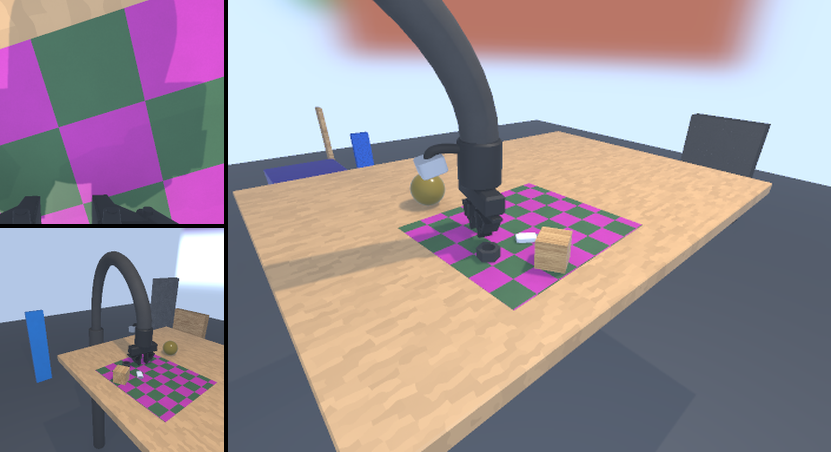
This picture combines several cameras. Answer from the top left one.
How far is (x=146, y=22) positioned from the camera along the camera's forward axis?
12.3 centimetres

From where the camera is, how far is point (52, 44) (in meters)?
0.115

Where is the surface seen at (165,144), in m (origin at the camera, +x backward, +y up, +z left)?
(-0.134, -0.017, -0.026)

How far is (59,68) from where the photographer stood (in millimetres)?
117

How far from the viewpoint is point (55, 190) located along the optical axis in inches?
4.90

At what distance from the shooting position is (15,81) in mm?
113

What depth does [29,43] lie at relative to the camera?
11.2cm

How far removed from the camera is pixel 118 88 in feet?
0.408

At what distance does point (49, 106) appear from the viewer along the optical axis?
118 millimetres

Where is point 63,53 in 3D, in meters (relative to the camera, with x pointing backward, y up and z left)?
(-0.117, 0.027, 0.023)

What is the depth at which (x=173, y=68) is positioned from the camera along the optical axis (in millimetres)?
129
